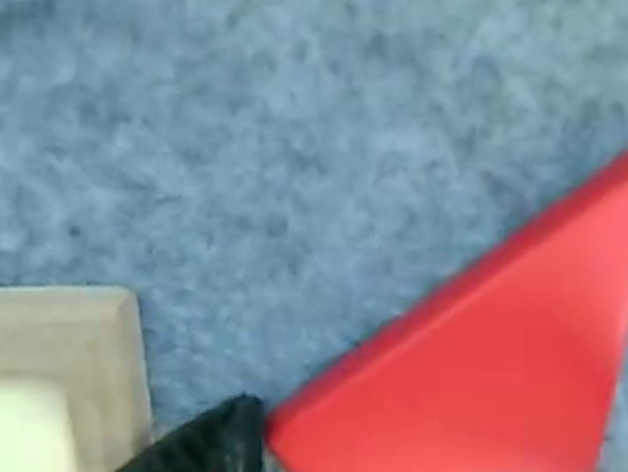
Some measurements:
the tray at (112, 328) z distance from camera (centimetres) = 10.6
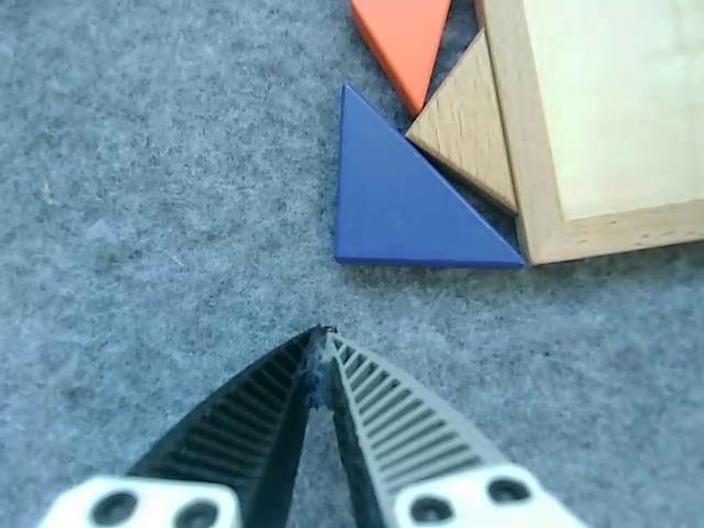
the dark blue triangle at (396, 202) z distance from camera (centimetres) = 12.0
